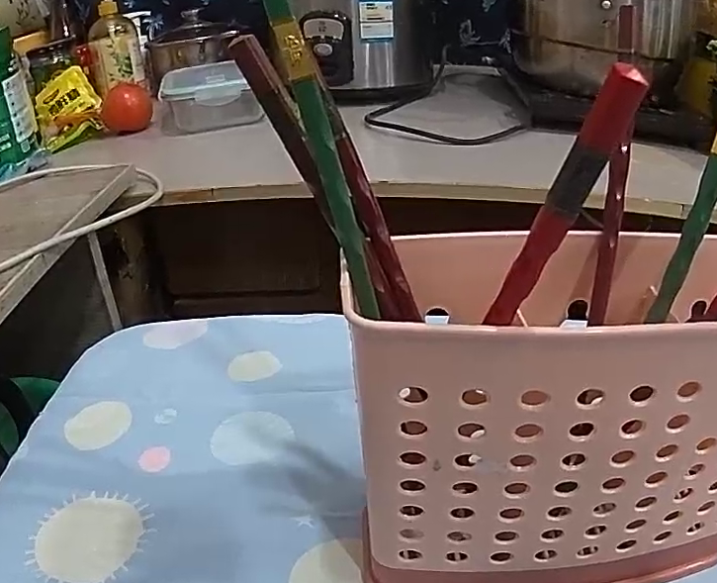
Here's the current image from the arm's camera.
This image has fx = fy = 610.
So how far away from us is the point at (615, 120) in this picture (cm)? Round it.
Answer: about 12 centimeters
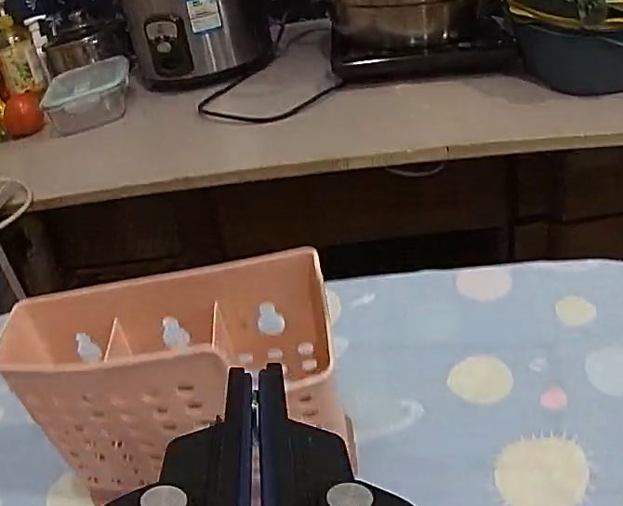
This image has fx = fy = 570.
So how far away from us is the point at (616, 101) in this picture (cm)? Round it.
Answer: about 69 centimeters
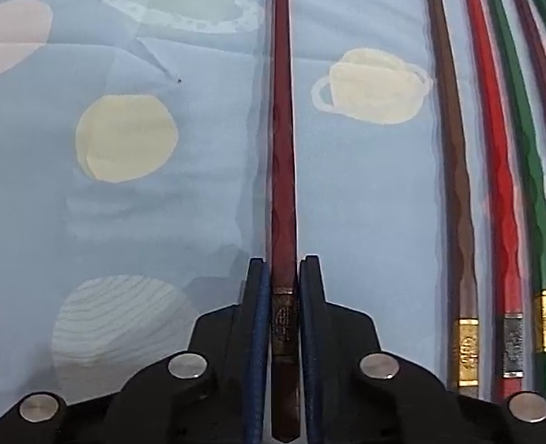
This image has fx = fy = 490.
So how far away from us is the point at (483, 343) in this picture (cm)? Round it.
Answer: about 14 centimeters
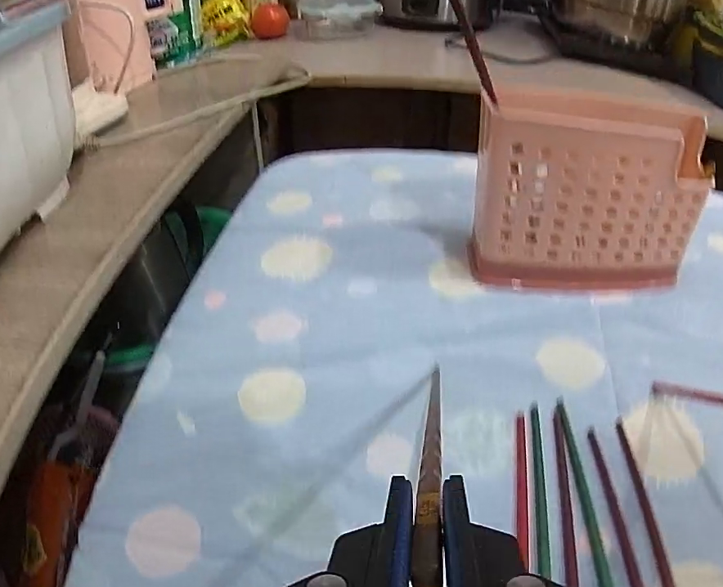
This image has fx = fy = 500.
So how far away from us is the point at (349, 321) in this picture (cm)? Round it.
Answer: about 37 centimeters
